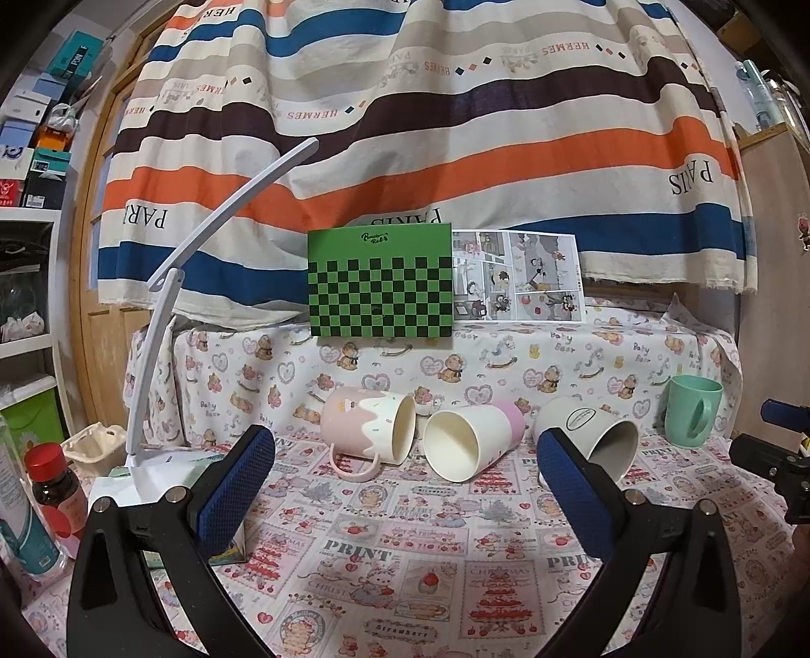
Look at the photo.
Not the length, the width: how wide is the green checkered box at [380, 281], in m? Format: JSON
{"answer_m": 0.17}
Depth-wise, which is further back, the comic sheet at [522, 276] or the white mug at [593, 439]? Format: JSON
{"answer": "comic sheet"}
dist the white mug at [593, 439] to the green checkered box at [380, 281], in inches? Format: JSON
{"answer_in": 11}
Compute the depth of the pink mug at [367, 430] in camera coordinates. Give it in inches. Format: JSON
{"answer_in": 12}
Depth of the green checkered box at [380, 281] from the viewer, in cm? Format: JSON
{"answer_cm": 35}
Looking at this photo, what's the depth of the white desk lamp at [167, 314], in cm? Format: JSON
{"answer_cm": 25}
